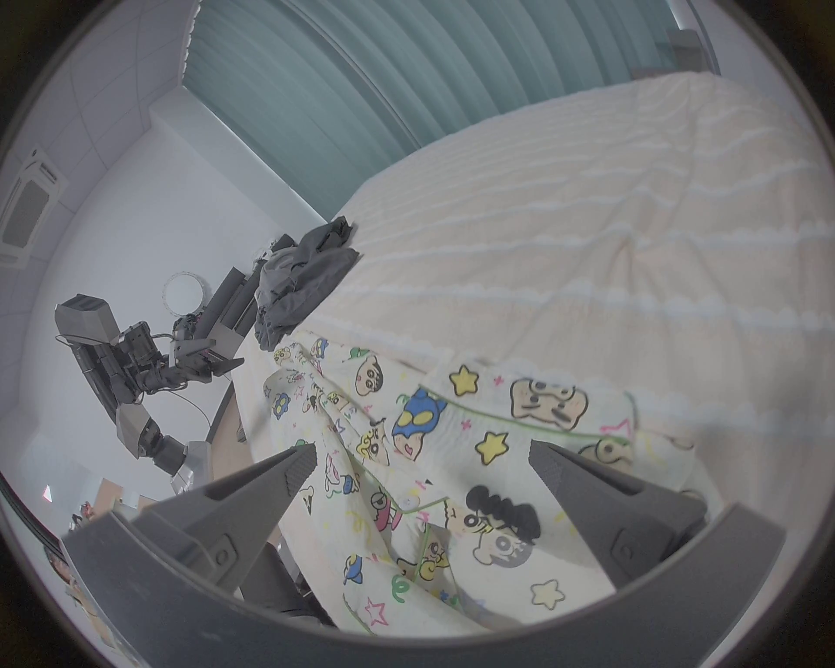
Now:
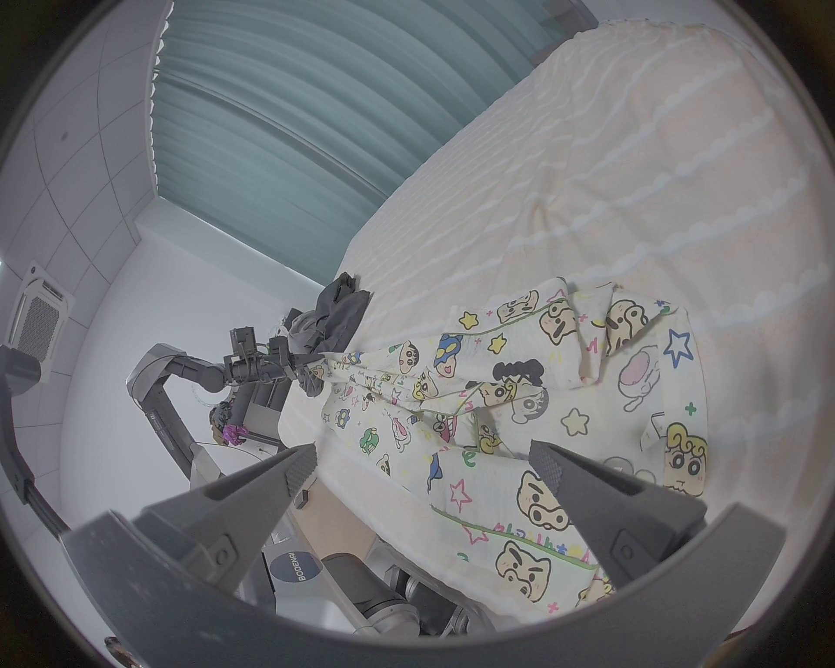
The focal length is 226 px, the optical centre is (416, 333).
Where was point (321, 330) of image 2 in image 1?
[293, 279]
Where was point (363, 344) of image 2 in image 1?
[329, 318]
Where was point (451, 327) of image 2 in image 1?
[435, 382]
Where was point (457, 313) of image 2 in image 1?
[451, 364]
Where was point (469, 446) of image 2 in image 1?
[405, 562]
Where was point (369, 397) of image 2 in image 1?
[313, 401]
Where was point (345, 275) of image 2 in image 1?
[341, 221]
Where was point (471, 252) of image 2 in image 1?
[503, 262]
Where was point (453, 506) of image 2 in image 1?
[366, 615]
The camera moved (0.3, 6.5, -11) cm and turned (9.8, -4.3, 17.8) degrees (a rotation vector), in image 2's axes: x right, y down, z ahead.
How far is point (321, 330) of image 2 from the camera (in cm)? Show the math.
Match in image 1: (293, 279)
Lens distortion: too large to triangulate
Depth by eye ≈ 73.3 cm
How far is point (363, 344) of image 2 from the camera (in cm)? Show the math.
Match in image 1: (329, 318)
Lens distortion: small
With the camera's turn undone = (329, 318) rotated by (-9.8, 4.3, -17.8) degrees = (352, 381)
Shift in y = 381 − 344 = 37 px
Pixels from centre = 381 − 333 = 48 px
Depth = (focal length × move down − pixels from centre × move ahead) / shift = (226 × 6.5 − 48 × (-11)) / 37 = (1469 − (-528)) / 37 = 1997 / 37 = 54.0 cm
